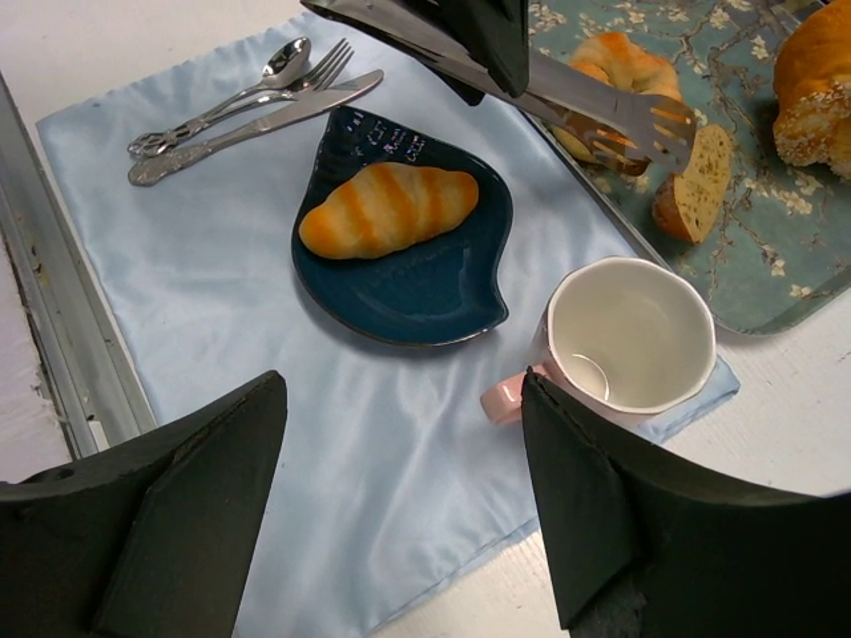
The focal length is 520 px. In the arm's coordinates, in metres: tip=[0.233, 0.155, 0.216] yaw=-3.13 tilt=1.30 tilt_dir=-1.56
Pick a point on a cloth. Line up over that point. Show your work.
Cloth: at (400, 491)
Where the gripper would land: (409, 477)
Offset right in the image ~ -0.005 m
Offset up in the image ~ -0.008 m
Image right, in the arm's axes = (cos(yaw), sin(yaw)) = (cos(-3.13), sin(-3.13)) = (-1.000, -0.012)
Image up, in the arm's axes = (-sin(yaw), cos(yaw)) = (0.012, -1.000)
Move = offset right * image right + offset up * image up = -0.005 * (-1.000, -0.012) + (-0.008) * (0.012, -1.000) = (0.005, 0.008) m
Goal = tip + move = (0.233, 0.155) + (0.005, 0.008) = (0.238, 0.163) m
Distance to move = sqrt(0.005**2 + 0.008**2) = 0.009 m
Lined up to begin with (within 0.02 m)? 0.009 < 0.02, so yes
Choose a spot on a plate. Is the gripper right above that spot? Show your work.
Plate: at (430, 293)
Where the gripper would land: (409, 477)
Offset right in the image ~ 0.012 m
Offset up in the image ~ 0.120 m
Image right, in the arm's axes = (cos(yaw), sin(yaw)) = (cos(-3.13), sin(-3.13)) = (-1.000, -0.012)
Image up, in the arm's axes = (-sin(yaw), cos(yaw)) = (0.012, -1.000)
Move = offset right * image right + offset up * image up = 0.012 * (-1.000, -0.012) + 0.120 * (0.012, -1.000) = (-0.011, -0.120) m
Goal = tip + move = (0.233, 0.155) + (-0.011, -0.120) = (0.222, 0.035) m
Distance to move = sqrt((-0.011)**2 + (-0.120)**2) = 0.121 m
Lined up (within 0.02 m)? 0.121 >= 0.02, so no
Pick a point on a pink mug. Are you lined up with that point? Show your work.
Pink mug: at (625, 338)
Where the gripper would land: (409, 477)
Offset right in the image ~ 0.127 m
Offset up in the image ~ 0.074 m
Image right, in the arm's axes = (cos(yaw), sin(yaw)) = (cos(-3.13), sin(-3.13)) = (-1.000, -0.012)
Image up, in the arm's axes = (-sin(yaw), cos(yaw)) = (0.012, -1.000)
Move = offset right * image right + offset up * image up = 0.127 * (-1.000, -0.012) + 0.074 * (0.012, -1.000) = (-0.126, -0.076) m
Goal = tip + move = (0.233, 0.155) + (-0.126, -0.076) = (0.107, 0.079) m
Distance to move = sqrt((-0.126)**2 + (-0.076)**2) = 0.147 m
Lined up (within 0.02 m)? 0.147 >= 0.02, so no
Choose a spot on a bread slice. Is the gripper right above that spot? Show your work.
Bread slice: at (689, 198)
Where the gripper would land: (409, 477)
Offset right in the image ~ 0.191 m
Offset up in the image ~ 0.184 m
Image right, in the arm's axes = (cos(yaw), sin(yaw)) = (cos(-3.13), sin(-3.13)) = (-1.000, -0.012)
Image up, in the arm's axes = (-sin(yaw), cos(yaw)) = (0.012, -1.000)
Move = offset right * image right + offset up * image up = 0.191 * (-1.000, -0.012) + 0.184 * (0.012, -1.000) = (-0.189, -0.186) m
Goal = tip + move = (0.233, 0.155) + (-0.189, -0.186) = (0.044, -0.031) m
Distance to move = sqrt((-0.189)**2 + (-0.186)**2) = 0.265 m
Lined up (within 0.02 m)? 0.265 >= 0.02, so no
